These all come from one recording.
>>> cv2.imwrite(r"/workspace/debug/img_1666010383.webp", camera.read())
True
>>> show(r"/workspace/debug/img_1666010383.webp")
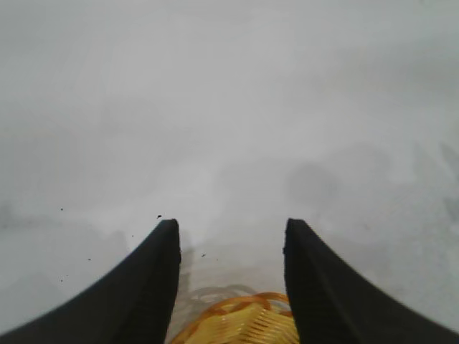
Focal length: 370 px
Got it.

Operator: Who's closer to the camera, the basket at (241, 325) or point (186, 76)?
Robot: basket at (241, 325)
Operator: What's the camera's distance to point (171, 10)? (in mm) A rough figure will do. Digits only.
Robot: 293
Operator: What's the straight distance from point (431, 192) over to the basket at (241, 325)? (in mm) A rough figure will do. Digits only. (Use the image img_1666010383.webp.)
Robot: 207
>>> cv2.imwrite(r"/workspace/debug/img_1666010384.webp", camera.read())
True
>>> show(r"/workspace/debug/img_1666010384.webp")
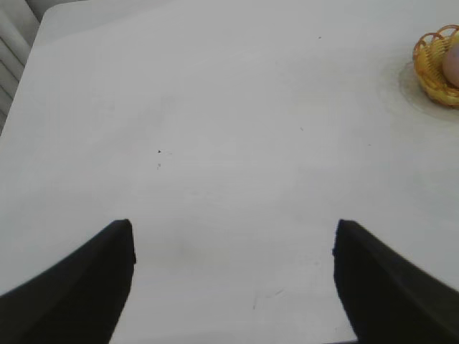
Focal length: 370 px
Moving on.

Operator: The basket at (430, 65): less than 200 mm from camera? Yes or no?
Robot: No
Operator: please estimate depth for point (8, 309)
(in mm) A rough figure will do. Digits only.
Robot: 72
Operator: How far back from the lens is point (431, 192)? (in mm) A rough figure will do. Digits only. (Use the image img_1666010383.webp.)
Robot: 315
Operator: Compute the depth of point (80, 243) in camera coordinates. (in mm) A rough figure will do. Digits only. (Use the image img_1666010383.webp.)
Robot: 222
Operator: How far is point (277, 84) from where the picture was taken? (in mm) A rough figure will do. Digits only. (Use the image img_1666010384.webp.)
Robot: 486
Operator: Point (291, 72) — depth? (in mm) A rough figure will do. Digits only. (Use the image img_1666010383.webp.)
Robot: 315
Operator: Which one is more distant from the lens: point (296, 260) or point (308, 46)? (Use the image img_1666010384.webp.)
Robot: point (308, 46)
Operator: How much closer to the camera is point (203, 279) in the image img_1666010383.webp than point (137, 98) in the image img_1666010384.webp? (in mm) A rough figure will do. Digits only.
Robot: 260
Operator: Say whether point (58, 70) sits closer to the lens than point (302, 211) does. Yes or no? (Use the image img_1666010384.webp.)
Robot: No
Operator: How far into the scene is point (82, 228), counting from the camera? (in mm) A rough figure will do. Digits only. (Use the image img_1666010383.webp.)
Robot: 225
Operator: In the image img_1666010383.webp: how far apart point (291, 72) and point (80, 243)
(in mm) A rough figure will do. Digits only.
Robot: 209
